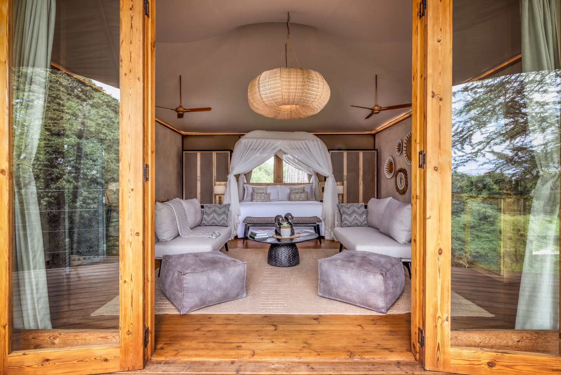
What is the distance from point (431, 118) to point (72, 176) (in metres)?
2.10

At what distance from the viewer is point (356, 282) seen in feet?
8.05

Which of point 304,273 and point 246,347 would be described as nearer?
point 246,347

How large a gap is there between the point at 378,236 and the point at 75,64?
3.33 m

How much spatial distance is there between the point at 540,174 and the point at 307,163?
4.56 meters

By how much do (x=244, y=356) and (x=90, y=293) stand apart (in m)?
1.00

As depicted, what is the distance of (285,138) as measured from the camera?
241 inches

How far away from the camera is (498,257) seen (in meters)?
1.62

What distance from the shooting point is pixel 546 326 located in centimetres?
157

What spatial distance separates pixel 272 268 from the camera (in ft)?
11.6

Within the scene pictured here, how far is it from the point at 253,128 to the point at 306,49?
3.07 metres

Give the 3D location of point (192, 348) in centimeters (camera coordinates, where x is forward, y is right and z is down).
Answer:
(182, -58, 105)

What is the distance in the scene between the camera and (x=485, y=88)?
1622 mm

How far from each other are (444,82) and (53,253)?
2448mm

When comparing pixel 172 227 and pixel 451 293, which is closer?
pixel 451 293

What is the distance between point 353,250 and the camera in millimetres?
3035

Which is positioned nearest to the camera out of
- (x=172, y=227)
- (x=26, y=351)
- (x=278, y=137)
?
(x=26, y=351)

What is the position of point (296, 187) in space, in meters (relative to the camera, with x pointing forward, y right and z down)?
(6.85, 0.39, 0.00)

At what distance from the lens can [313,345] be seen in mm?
1844

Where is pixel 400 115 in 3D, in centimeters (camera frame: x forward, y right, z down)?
(646, 279, -166)

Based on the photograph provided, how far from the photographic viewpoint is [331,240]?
5.32 meters

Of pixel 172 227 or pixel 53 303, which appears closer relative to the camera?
pixel 53 303

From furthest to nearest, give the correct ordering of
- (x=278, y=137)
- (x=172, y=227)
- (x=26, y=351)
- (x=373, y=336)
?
(x=278, y=137) > (x=172, y=227) > (x=373, y=336) > (x=26, y=351)
